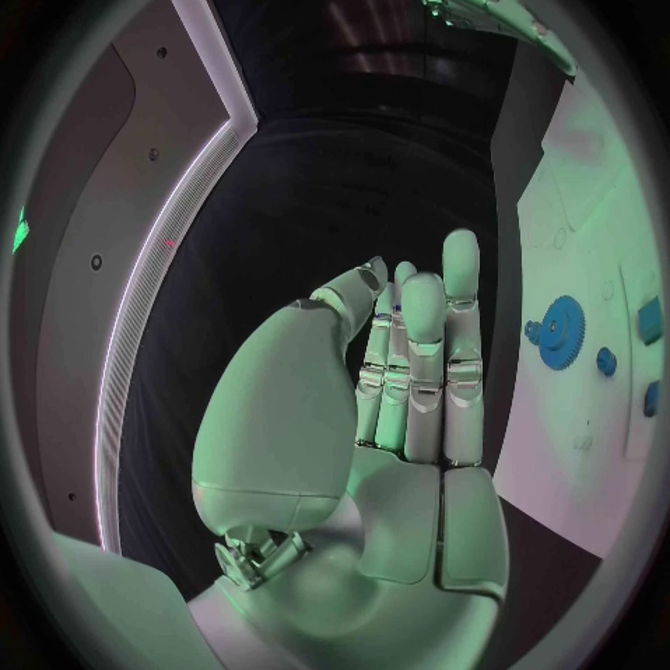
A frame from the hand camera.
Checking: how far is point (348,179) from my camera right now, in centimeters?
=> About 75.1 centimeters.
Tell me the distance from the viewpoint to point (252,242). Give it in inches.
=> About 32.3 inches.
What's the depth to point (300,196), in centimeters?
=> About 80.2 centimeters.
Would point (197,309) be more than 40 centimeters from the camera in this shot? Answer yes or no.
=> Yes.
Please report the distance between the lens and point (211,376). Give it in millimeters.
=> About 729 millimeters.
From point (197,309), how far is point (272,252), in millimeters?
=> About 466 millimeters.
